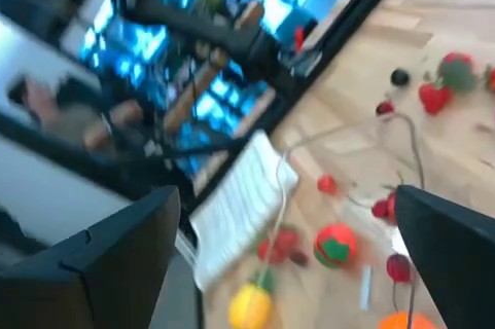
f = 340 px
(1) Is the gap between the gripper fingertips and the toy watermelon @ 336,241 at most 15 cm, measured in a straight line?
A: Yes
B: No
Solution: B
(2) In the photo, is the toy watermelon right or left of the strawberry @ 434,96?
A: left
B: right
Solution: A
(3) Measured from the strawberry @ 434,96, is the toy watermelon up or down in the camera frame?
A: up
B: down
Solution: B
